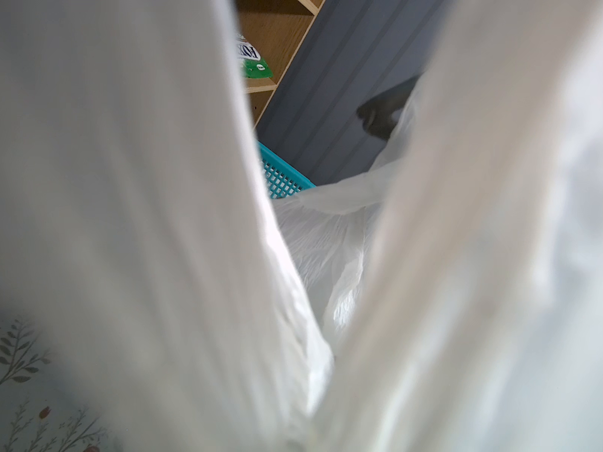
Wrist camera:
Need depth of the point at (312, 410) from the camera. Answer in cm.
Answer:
6.8 cm
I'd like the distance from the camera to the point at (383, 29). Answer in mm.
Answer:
536 mm
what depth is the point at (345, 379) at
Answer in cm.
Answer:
13.2 cm
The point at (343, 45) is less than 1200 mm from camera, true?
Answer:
yep
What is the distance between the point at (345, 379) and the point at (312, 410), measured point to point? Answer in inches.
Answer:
2.9 in
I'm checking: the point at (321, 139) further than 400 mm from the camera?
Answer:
yep
